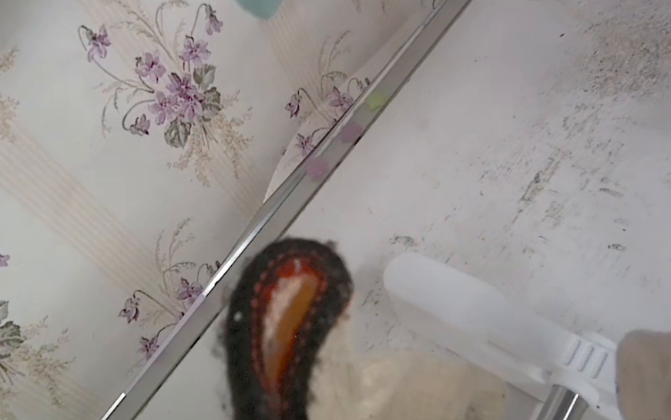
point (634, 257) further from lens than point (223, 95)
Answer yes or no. No.
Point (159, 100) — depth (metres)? About 0.389m.
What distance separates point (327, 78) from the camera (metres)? The depth is 0.510m.
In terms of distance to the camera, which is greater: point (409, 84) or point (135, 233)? It's point (409, 84).
